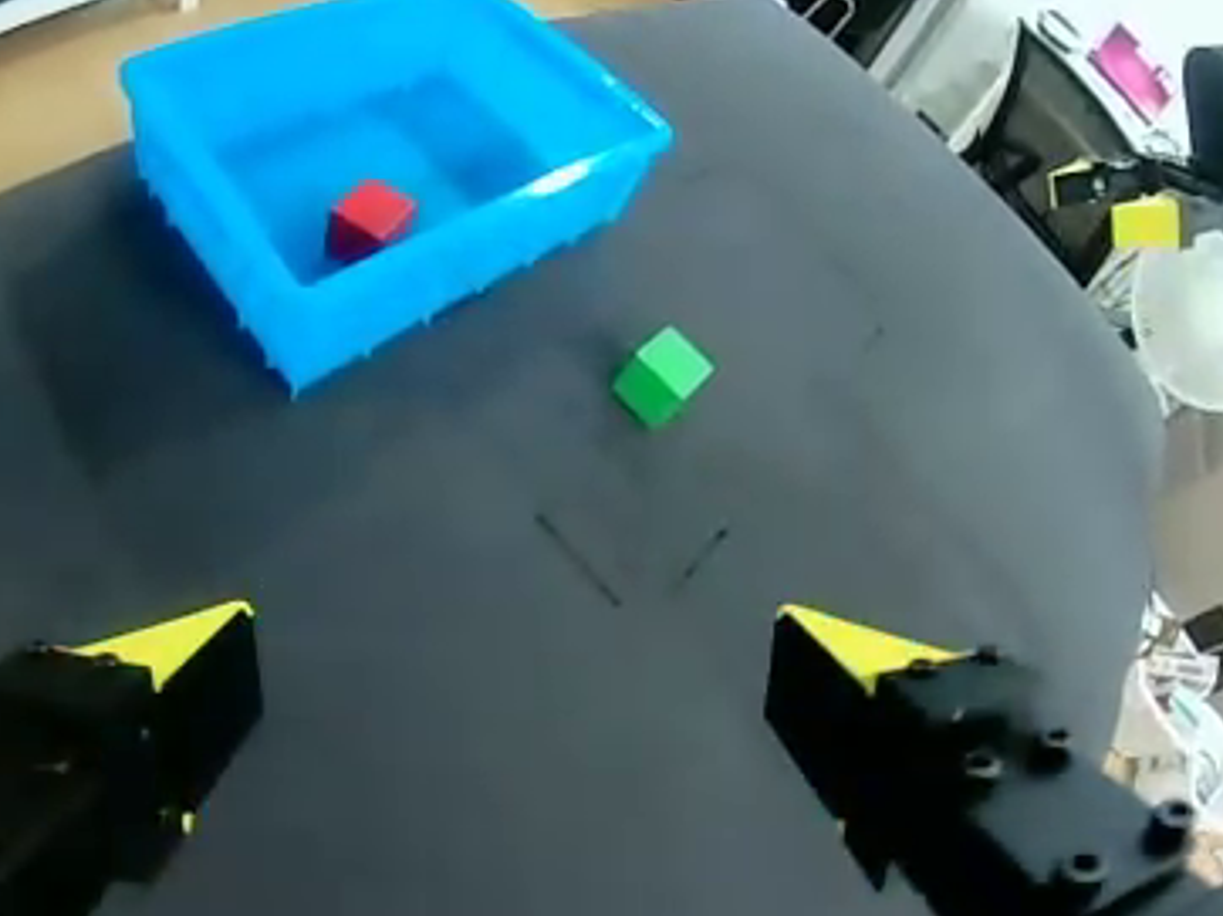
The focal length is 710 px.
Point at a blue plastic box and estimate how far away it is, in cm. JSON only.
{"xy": [437, 89], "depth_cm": 42.4}
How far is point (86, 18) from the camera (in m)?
1.443
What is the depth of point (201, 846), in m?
0.177
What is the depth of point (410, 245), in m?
0.256
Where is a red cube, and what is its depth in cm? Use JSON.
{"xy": [369, 214], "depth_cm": 31.1}
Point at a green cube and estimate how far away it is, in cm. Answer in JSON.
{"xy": [663, 373], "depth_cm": 31.3}
